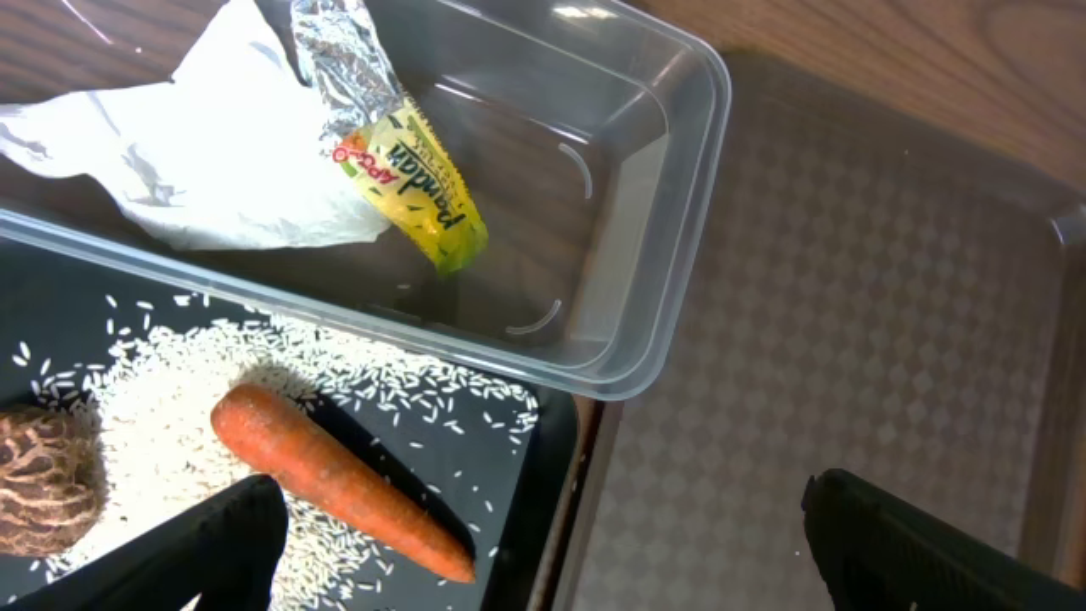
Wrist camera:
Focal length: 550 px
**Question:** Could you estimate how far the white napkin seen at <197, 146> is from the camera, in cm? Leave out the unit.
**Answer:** 23.2

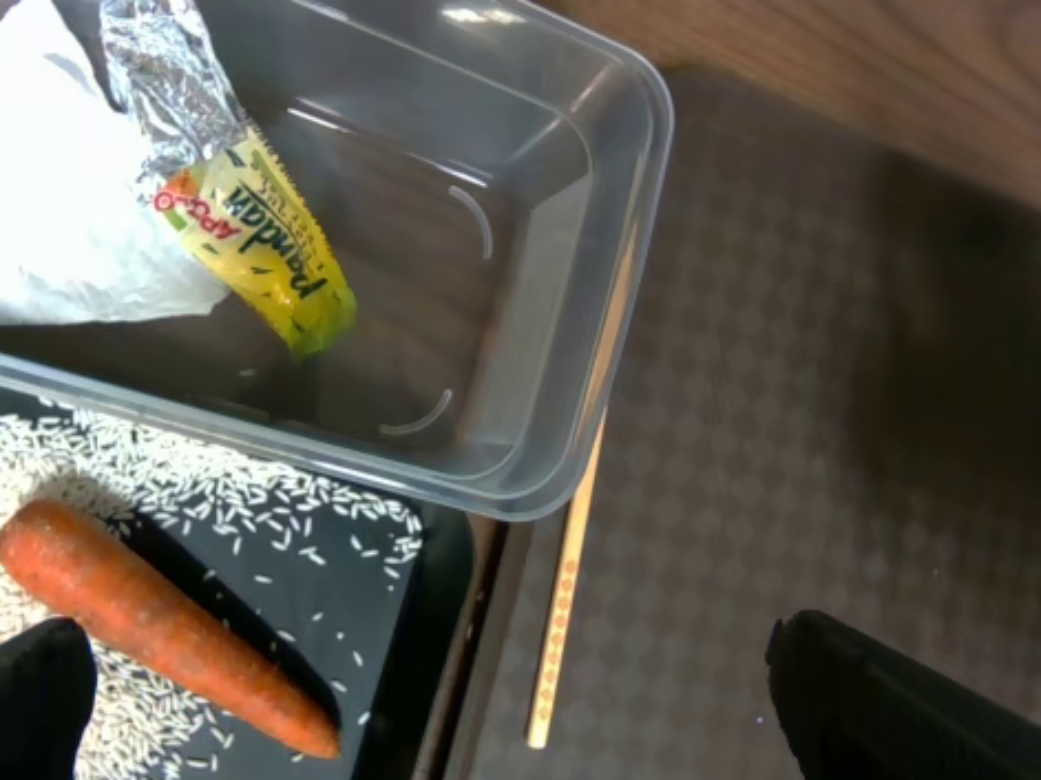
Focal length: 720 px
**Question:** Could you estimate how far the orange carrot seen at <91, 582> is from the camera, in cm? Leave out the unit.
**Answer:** 22.1

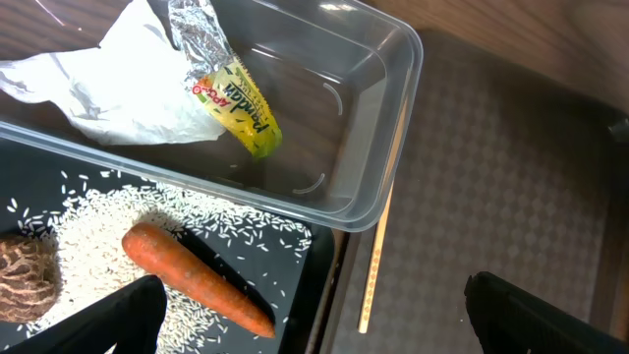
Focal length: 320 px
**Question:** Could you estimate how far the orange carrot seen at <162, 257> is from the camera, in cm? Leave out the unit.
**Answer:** 22.1

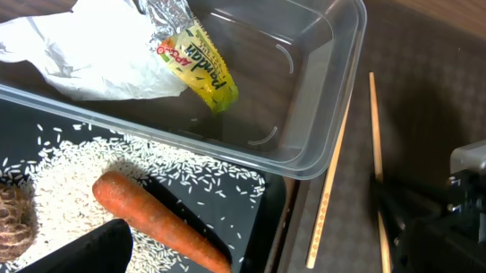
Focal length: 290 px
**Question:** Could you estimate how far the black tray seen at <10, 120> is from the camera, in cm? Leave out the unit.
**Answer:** 22.9

